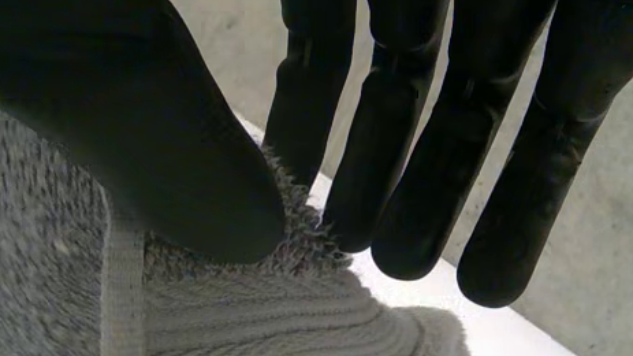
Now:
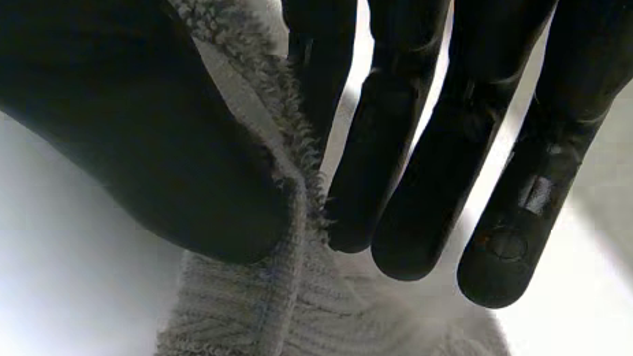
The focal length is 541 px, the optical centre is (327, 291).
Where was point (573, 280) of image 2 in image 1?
out of view
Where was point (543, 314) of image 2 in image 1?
out of view
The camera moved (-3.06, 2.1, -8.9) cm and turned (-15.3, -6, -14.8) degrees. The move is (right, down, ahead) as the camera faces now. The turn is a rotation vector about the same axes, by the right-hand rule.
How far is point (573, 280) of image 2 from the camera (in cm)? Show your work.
Match in image 1: out of view, so can't triangulate
Depth by eye ≈ 60.2 cm
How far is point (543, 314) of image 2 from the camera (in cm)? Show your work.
Match in image 1: out of view, so can't triangulate
Depth by eye ≈ 53.9 cm
